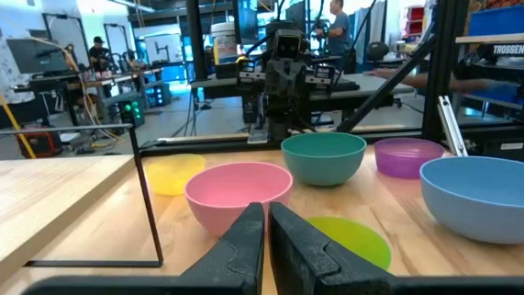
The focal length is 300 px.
### Assuming x increases rightward, does the yellow bowl near (354, 235) have a smaller x-coordinate than the image's centre pixel?
No

### To centre the blue bowl near (474, 187) in the shot, which way should the camera pan, right or left?
Right

